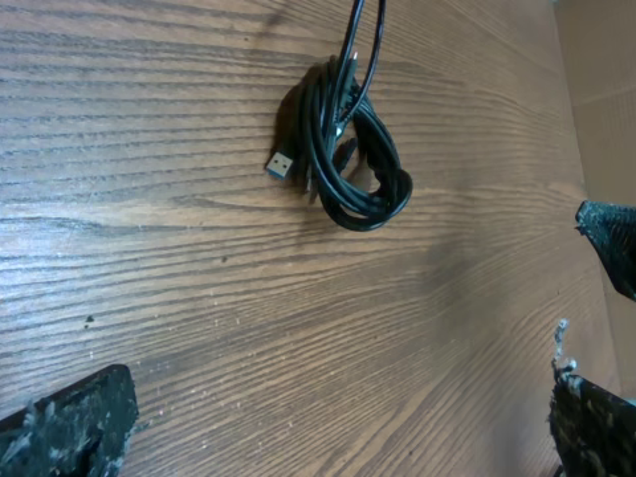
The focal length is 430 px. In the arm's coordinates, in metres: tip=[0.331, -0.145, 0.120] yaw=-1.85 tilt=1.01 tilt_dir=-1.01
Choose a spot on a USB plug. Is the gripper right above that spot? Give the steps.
USB plug: at (280, 164)
Spot straight below the gripper: (117, 363)
Offset right in the image ≈ 0.075 m
Offset up in the image ≈ 0.112 m
Image right, in the arm's axes = (cos(yaw), sin(yaw)) = (cos(-1.85), sin(-1.85)) = (-0.276, -0.961)
Image up, in the arm's axes = (-sin(yaw), cos(yaw)) = (0.961, -0.276)
Move = offset right × image right + offset up × image up = 0.075 × (-0.276, -0.961) + 0.112 × (0.961, -0.276) = (0.087, -0.103) m
Goal = tip + move = (0.331, -0.145) + (0.087, -0.103) = (0.418, -0.248) m
Length of the move = √(0.087² + (-0.103)²) = 0.135 m
Lined up (within 0.02 m)? 0.135 ≥ 0.02, so no
